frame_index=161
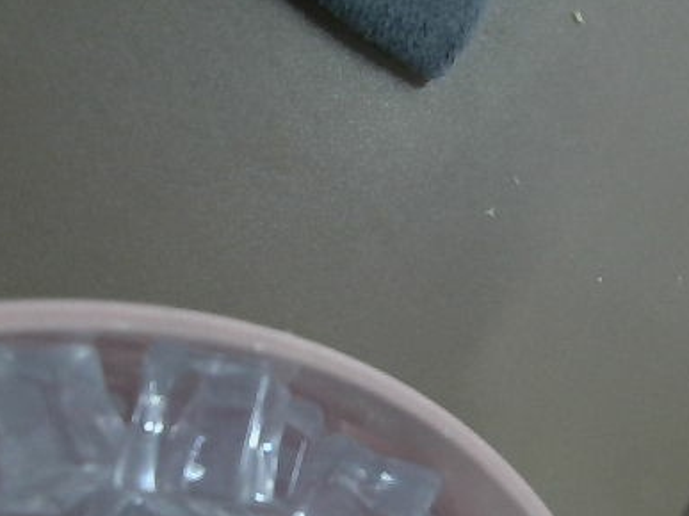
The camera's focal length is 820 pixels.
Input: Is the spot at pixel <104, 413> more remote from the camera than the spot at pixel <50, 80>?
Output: nope
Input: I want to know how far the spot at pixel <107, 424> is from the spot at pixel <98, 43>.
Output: The distance is about 0.106 m.
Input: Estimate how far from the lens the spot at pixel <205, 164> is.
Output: 0.212 m or so.
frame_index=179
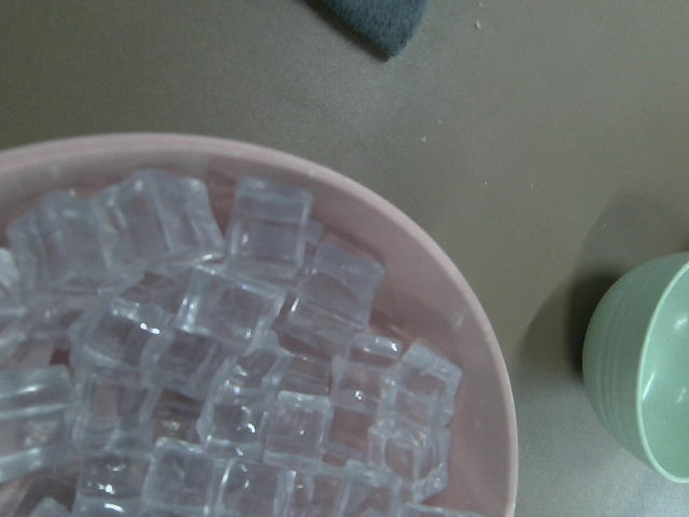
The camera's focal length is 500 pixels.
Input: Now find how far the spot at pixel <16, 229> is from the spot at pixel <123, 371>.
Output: Roughly 0.051 m.
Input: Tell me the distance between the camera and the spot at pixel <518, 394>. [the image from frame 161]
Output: The camera is 0.249 m from the spot at pixel <518, 394>.
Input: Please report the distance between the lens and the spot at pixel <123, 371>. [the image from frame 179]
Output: It's about 0.148 m away.
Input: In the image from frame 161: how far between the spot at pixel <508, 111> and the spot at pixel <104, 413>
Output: I'd say 0.161 m.
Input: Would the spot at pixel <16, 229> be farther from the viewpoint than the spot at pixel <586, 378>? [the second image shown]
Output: nope
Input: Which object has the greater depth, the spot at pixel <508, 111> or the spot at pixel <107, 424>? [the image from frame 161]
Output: The farther one is the spot at pixel <508, 111>.
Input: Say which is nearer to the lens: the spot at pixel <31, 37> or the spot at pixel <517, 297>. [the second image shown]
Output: That would be the spot at pixel <31, 37>.
